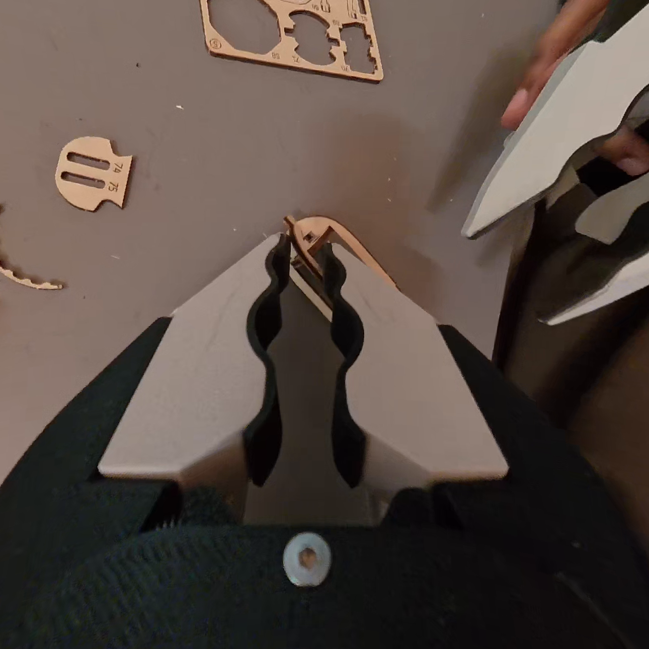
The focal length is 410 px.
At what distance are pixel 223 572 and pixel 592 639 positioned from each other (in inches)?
1.63

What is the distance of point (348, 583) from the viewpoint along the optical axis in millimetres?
52

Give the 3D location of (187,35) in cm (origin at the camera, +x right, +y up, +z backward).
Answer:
(-5.8, 12.2, -15.6)

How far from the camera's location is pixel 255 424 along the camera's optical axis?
73 millimetres

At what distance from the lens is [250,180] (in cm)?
16.3

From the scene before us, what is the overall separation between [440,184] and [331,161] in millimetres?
66

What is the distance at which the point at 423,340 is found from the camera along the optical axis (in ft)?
0.300

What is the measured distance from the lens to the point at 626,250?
0.431ft

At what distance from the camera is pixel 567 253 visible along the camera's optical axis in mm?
230

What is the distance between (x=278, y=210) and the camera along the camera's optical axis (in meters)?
0.168

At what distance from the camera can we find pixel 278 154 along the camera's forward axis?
0.170 meters

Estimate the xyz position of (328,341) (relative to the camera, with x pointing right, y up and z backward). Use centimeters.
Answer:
(0.1, -0.6, -17.3)

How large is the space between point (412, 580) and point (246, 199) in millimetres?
143

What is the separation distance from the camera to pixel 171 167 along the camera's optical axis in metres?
0.149

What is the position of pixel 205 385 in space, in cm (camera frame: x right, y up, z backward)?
(-2.3, -1.1, -8.0)
